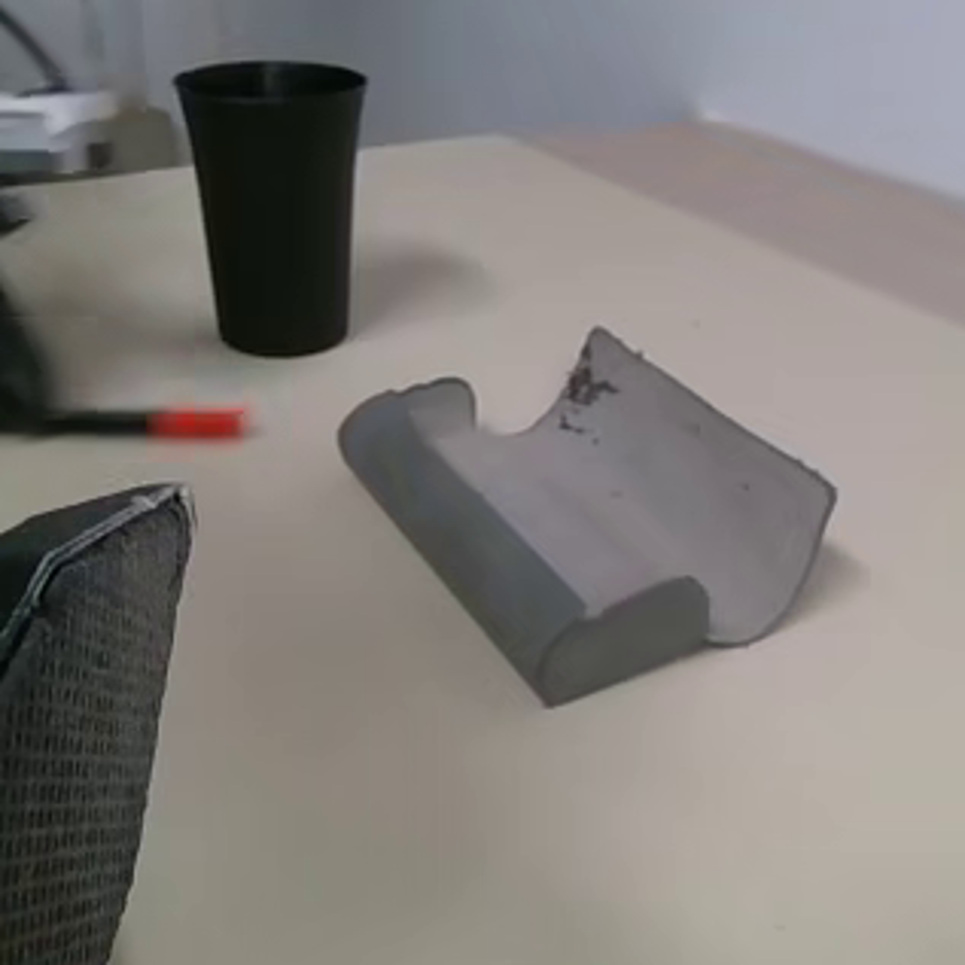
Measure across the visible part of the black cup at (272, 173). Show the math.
True size ≈ 12.9 cm
Opposite edges: (272, 62), (272, 354)
Size in the image = 354 − 62 = 292 px
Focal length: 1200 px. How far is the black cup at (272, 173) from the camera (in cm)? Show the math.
Distance = focal length × true size / size in the image = 1200 × 12.9 / 292 = 53.0 cm
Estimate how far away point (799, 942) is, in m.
0.267
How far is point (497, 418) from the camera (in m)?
0.488
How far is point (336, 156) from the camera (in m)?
0.507
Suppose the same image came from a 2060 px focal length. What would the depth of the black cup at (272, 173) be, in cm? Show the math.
Distance = focal length × true size / size in the image = 2060 × 12.9 / 292 = 91.0 cm
